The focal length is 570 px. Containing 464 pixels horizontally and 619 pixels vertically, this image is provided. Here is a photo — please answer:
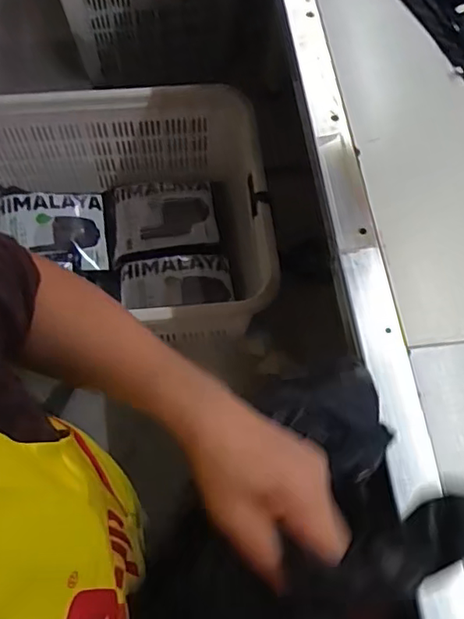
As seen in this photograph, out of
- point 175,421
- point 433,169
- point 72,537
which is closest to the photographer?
point 72,537

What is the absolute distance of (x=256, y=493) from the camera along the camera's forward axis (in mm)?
319

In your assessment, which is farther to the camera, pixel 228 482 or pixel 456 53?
pixel 456 53

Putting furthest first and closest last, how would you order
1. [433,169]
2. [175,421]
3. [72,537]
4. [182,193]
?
[182,193]
[433,169]
[175,421]
[72,537]

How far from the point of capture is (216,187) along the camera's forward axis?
4.989ft

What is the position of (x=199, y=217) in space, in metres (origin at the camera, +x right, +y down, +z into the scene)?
(-0.081, -0.226, 1.403)

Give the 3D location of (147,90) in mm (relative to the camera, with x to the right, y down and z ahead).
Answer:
(-188, -486, 1275)

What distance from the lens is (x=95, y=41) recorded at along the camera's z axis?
5.339ft

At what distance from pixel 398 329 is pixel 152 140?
944mm

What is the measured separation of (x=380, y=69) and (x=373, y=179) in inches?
6.57

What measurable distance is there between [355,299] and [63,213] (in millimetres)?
996

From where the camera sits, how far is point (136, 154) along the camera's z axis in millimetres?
1421

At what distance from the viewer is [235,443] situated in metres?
0.329

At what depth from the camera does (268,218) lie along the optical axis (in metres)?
1.186

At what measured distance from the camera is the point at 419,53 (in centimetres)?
77.8

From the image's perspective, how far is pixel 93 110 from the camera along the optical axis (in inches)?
51.15

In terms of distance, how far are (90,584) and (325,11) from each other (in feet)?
2.534

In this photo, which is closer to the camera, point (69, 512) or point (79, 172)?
point (69, 512)

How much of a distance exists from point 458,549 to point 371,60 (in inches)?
25.53

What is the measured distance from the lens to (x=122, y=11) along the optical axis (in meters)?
1.515

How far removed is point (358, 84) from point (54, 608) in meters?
0.699

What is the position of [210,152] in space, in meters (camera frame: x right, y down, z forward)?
(-0.053, -0.394, 1.441)

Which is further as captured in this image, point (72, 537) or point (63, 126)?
point (63, 126)
